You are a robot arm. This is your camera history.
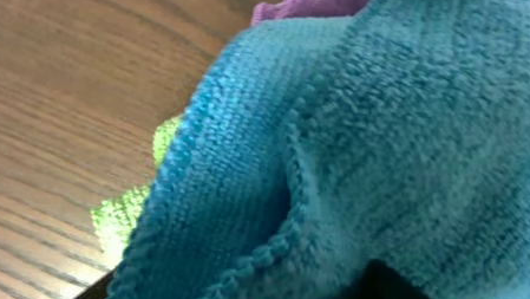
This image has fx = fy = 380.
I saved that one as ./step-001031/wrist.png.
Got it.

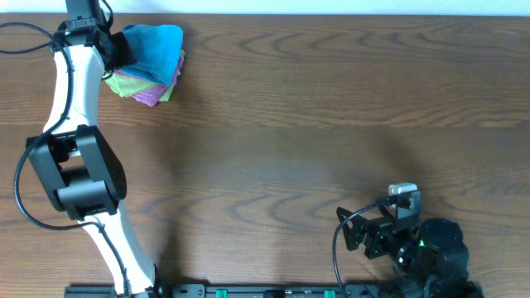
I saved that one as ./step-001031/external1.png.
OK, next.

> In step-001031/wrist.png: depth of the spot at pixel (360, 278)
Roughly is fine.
8 centimeters
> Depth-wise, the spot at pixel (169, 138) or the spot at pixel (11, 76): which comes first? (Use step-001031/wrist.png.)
the spot at pixel (169, 138)
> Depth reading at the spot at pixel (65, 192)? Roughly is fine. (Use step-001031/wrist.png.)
20 centimeters
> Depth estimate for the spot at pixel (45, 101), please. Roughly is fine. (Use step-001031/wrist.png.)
20 centimeters
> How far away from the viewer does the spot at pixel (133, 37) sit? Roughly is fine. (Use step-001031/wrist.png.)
21 centimeters
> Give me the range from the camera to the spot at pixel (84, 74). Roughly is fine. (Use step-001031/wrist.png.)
21 centimeters
